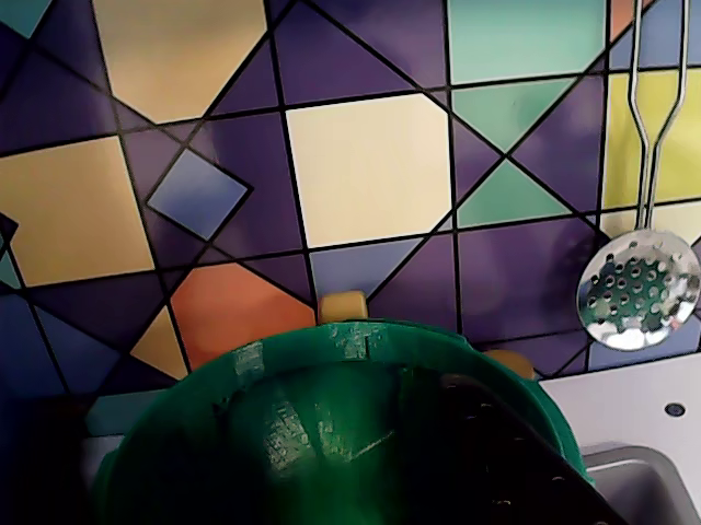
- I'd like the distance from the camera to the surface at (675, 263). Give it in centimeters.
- 26.4 centimeters
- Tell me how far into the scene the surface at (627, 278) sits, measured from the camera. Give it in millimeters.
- 271 millimeters
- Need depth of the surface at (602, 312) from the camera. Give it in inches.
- 10.9 inches
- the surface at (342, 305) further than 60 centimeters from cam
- no
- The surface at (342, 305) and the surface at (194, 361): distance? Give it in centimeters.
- 6.6 centimeters
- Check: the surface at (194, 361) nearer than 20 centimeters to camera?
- no
